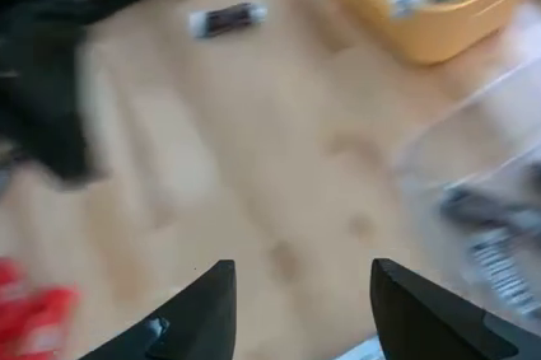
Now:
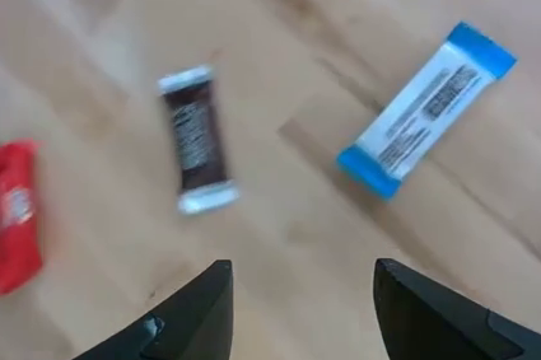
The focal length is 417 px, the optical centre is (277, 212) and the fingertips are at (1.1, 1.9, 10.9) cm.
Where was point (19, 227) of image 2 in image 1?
[37, 354]
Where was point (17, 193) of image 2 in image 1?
[44, 331]
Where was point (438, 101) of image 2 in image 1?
out of view
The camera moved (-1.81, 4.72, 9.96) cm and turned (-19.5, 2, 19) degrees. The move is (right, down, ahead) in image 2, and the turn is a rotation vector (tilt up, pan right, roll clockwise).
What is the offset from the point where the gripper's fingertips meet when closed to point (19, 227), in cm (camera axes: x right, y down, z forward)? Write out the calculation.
Same point in image 1: (37, 354)
Lens distortion: small
Corrected for the turn = (37, 354) rotated by (19.5, -2, -19) degrees = (72, 278)
Disparity in x = 72 - 19 = 53 px
Pixels from centre = 72 - 277 = -205 px
Depth = (focal length * move right - pixels from centre * move ahead) / disparity = (417 * (-1.81) - (-205) * 9.96) / 53 = (-754.77 - (-2041.8)) / 53 = 1287.03 / 53 = 24.3 cm
Right of the camera = (x - centre x) * depth / focal length = (19 - 277) * 24.3 / 417 = -15.0 cm
Down from the camera = (y - centre y) * depth / focal length = (227 - 212) * 24.3 / 417 = 0.9 cm
Offset = (right, down, depth) - fingertips = (-15.0, 0.9, 24.3) - (1.1, 1.9, 10.9) = (-16.1, -1.0, 13.4) cm
Between the fingers? no
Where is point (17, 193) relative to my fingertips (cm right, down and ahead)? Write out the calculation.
Same point in image 1: (44, 331)
Lens distortion: small
Corrected for the turn = (44, 331) rotated by (19.5, -2, -19) degrees = (67, 257)
Disparity in y = 257 - 193 = 64 px
Pixels from centre = 257 - 212 = 45 px
Depth = (focal length * move down - pixels from centre * move ahead) / disparity = (417 * 4.72 - 45 * 9.96) / 64 = (1968.24 - 448.2) / 64 = 1520.04 / 64 = 23.8 cm
Right of the camera: about -15.0 cm
Down from the camera: about -1.0 cm
Offset = (right, down, depth) - fingertips = (-15.0, -1.0, 23.8) - (1.1, 1.9, 10.9) = (-16.1, -2.9, 12.9) cm
Between the fingers? no
